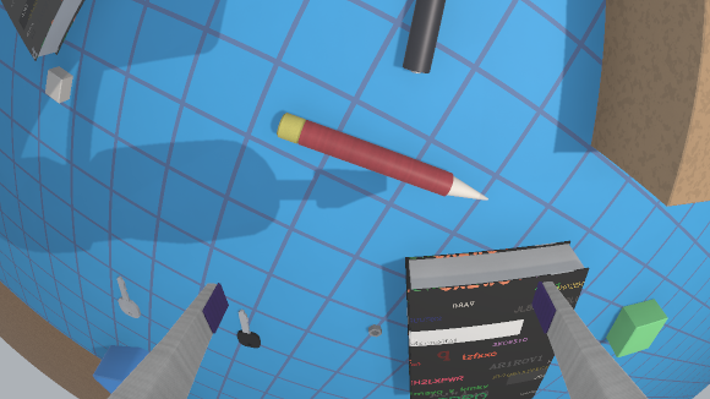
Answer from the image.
1. Let me know if the book located at column 482, row 324 or the block located at column 59, row 85 is nearer to the fingertips. Answer in a sentence.
Pretty sure it's the book.
2. the depth at the box located at column 688, row 37? Answer in a sentence.
The camera is 3.9in from the box located at column 688, row 37.
3. wrist camera: gripper needs up or down to point at the box located at column 688, row 37? Answer in a sentence.
Head up to aim at the box located at column 688, row 37.
4. What translation, sideways and vertical only, points the jaws at the key located at column 126, row 301? Answer in a sentence.
Move 9.8in left and 5.5in down to align with the key located at column 126, row 301.
5. Which of the marker located at column 372, row 157 and the key located at column 246, row 334 is closer to the fingertips? Answer in a sentence.
Closer one's the marker.
6. How far left/right must the TCP travel to sit in line with the box located at column 688, row 37? Tell me briefly.
For the box located at column 688, row 37: 5.1in right.
7. In this picture, the battery located at column 426, row 22 is left of the gripper or right? Tell me briefly.
Right for the battery located at column 426, row 22.
8. I need to center on the surface at column 531, row 218. Shift left or right? Answer in a sentence.
I'd say right.
